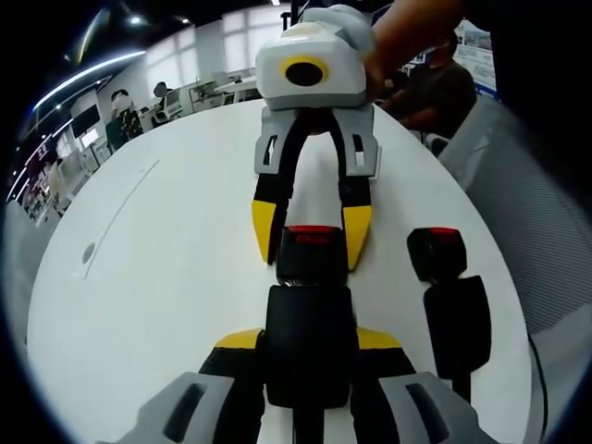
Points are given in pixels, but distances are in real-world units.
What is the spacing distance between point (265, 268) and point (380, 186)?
0.558ft

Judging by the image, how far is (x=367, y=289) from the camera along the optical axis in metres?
0.146

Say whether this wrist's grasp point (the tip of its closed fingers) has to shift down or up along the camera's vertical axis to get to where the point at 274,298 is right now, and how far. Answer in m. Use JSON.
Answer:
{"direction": "up", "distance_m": 0.024}

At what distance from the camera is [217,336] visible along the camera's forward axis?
0.123 m

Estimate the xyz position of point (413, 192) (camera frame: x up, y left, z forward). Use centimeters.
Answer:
(5.8, -14.0, 22.2)

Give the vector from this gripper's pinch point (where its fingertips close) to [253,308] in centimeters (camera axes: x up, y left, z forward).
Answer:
(0.5, 4.3, 2.3)

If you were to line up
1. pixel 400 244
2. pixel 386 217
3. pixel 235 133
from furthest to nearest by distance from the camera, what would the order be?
pixel 235 133, pixel 386 217, pixel 400 244

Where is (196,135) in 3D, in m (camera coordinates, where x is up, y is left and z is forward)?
(0.258, 0.277, 0.391)

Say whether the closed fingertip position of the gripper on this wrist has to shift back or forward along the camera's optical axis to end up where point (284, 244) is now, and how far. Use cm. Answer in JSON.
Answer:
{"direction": "forward", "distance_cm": 2.1}

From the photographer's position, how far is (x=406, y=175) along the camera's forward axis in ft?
0.809

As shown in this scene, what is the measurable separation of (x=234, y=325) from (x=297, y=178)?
0.600ft

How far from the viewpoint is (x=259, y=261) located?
165mm

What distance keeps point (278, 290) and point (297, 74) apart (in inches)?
5.36

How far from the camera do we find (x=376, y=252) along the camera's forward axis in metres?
0.168

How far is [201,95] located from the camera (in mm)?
2945

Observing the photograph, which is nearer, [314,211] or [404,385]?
[404,385]

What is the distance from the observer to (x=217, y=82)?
1.613 metres

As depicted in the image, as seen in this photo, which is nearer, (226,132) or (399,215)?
(399,215)

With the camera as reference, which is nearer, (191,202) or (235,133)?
(191,202)

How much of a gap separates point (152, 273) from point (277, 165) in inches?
6.53

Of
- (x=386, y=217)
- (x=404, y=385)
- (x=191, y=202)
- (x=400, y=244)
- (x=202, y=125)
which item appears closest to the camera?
(x=404, y=385)

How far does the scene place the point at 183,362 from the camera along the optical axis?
0.107m

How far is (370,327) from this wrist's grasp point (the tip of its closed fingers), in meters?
0.046

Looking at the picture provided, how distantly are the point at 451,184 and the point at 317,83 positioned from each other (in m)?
0.265

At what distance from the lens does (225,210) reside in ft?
0.676

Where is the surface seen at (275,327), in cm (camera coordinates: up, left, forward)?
(-4.8, 1.6, 9.6)

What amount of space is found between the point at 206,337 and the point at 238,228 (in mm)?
108
